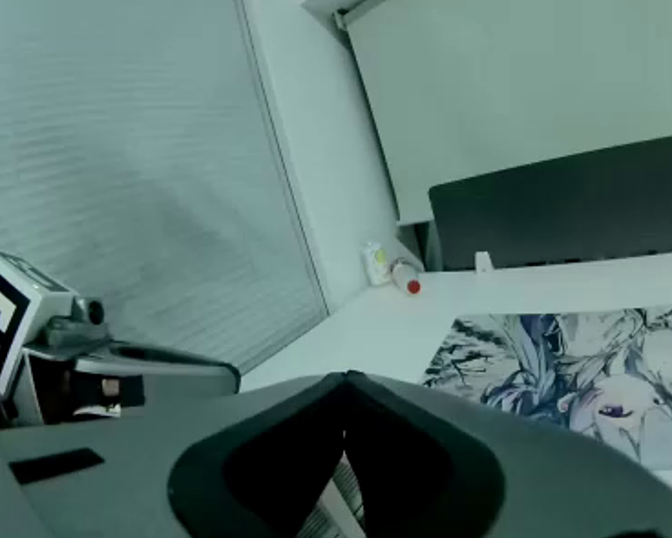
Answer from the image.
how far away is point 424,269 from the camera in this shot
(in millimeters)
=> Somewhere near 1193 mm.
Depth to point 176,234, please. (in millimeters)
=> The depth is 511 mm.
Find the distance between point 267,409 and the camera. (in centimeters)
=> Maybe 7.9 cm.
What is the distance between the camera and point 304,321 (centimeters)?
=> About 73.2 cm from the camera.
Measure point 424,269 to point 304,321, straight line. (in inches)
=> Close to 26.6 in.
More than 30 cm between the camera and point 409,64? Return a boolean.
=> True
